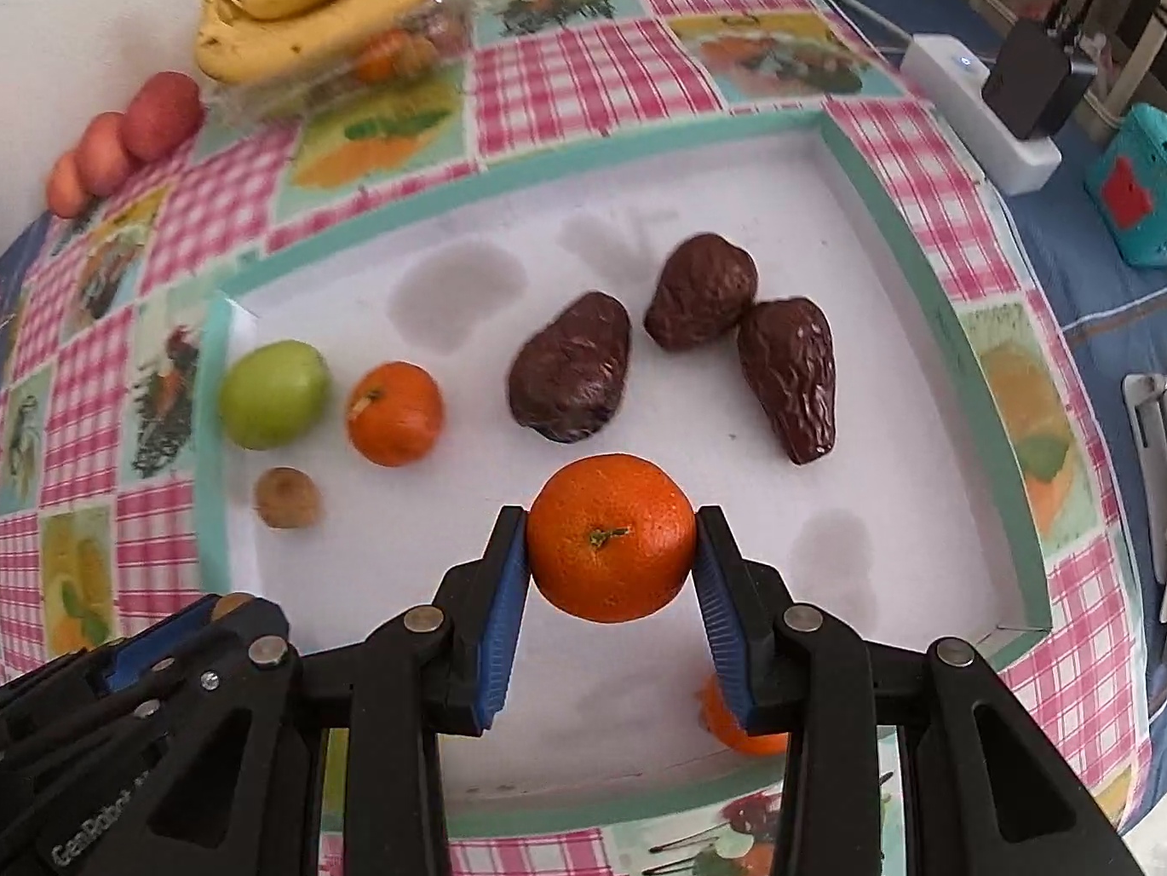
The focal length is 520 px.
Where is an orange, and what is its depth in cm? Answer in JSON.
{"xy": [610, 522], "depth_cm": 10.3}
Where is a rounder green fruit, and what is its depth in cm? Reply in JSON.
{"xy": [274, 391], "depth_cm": 16.2}
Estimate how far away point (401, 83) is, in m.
0.267
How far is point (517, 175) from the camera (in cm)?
19.6
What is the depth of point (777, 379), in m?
0.158
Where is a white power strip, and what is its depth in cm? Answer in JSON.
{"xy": [951, 76], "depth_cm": 21.4}
